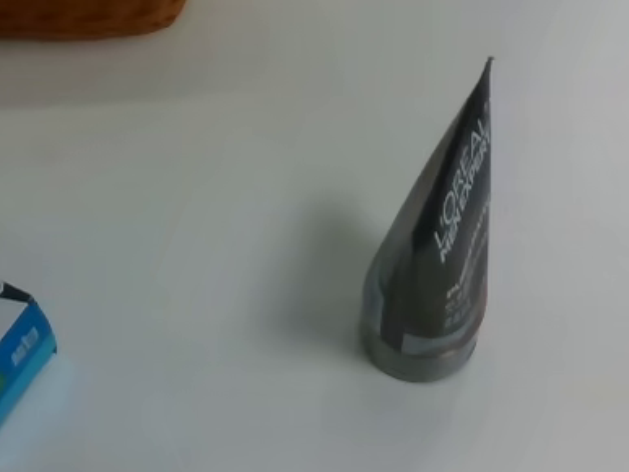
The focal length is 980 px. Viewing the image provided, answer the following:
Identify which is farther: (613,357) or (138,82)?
(138,82)

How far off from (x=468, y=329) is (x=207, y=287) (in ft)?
0.378

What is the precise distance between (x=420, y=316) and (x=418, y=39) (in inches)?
7.85

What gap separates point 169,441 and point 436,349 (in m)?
0.110

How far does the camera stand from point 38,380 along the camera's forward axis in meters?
0.400

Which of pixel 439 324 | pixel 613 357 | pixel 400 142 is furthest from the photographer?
pixel 400 142

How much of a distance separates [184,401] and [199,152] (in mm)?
127

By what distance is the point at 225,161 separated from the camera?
462 millimetres

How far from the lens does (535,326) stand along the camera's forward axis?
0.416m

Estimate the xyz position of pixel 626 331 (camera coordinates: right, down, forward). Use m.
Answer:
(0.127, 0.038, 0.416)

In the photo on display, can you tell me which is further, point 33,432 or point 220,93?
point 220,93

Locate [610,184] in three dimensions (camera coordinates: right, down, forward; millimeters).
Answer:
(133, -24, 456)

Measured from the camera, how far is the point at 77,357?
40.6 centimetres

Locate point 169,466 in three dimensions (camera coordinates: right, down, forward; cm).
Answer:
(-5.6, 8.8, 38.1)

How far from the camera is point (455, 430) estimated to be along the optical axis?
39.1 centimetres

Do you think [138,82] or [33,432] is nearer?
[33,432]

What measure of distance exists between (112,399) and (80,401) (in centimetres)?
1.3

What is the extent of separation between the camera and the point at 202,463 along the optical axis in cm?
38.2

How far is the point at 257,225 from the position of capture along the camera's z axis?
1.451ft

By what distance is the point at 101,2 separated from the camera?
0.465m

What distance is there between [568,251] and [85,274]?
0.211m

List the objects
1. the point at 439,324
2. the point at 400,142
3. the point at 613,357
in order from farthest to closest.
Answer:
the point at 400,142 > the point at 613,357 > the point at 439,324

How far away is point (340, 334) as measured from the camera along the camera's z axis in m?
0.412
